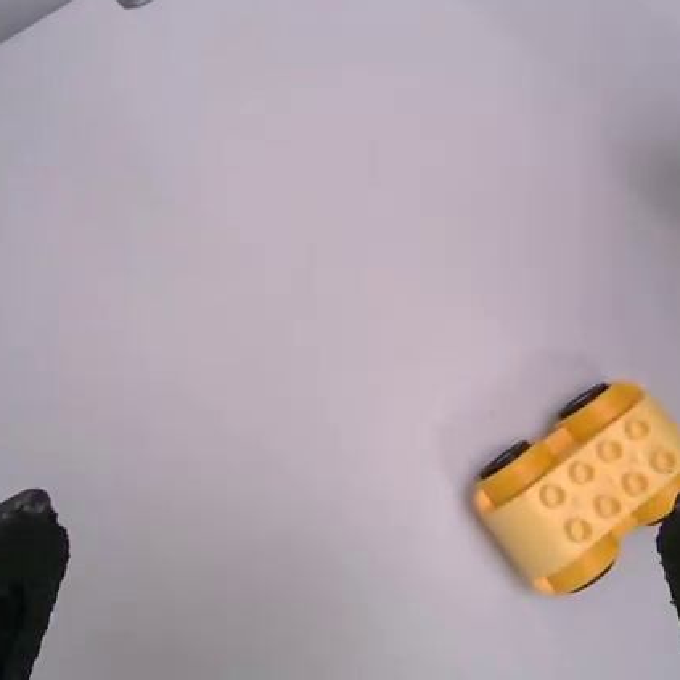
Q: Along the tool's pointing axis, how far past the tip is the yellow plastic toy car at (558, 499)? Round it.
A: 12 cm
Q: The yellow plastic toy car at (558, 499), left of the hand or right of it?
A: Right
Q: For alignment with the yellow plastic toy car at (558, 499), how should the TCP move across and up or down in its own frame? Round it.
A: Right by 8 cm and down by 11 cm
